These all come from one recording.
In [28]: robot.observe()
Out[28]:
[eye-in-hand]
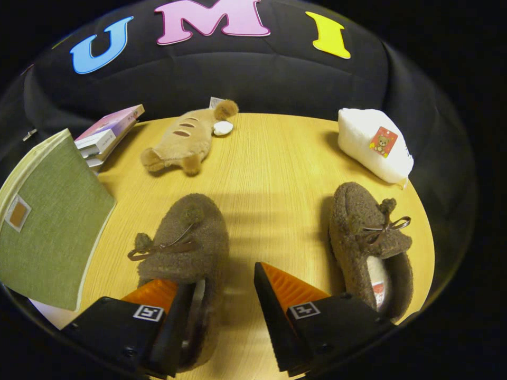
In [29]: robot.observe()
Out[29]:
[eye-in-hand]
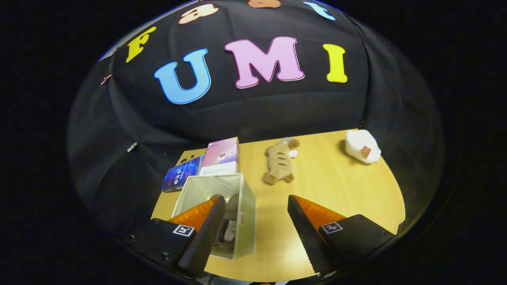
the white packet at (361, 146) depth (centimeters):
39.9
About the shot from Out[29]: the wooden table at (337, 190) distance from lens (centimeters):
39.1
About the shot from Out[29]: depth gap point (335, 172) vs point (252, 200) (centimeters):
6.2
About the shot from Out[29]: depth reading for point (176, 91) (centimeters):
54.2
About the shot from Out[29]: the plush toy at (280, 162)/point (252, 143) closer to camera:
plush toy at (280, 162)
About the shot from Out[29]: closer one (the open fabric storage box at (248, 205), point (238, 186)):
open fabric storage box at (248, 205)
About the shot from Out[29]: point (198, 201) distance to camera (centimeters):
38.7
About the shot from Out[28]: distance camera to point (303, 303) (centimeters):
7.5
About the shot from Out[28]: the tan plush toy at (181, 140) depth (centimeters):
26.6
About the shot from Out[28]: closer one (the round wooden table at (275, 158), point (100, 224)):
point (100, 224)
